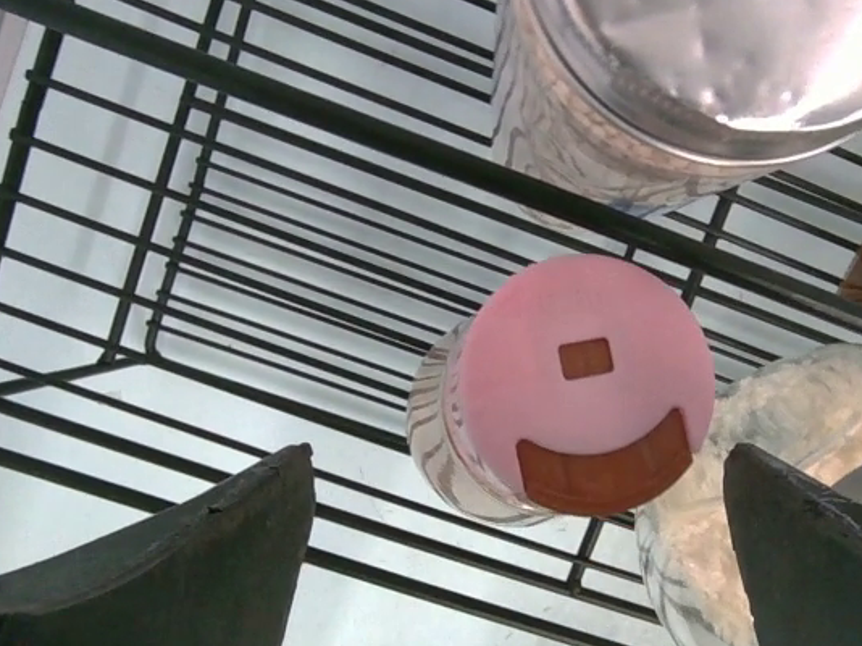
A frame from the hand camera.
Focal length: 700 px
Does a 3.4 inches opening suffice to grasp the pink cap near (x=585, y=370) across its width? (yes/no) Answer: yes
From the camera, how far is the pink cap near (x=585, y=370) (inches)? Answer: 4.8 inches
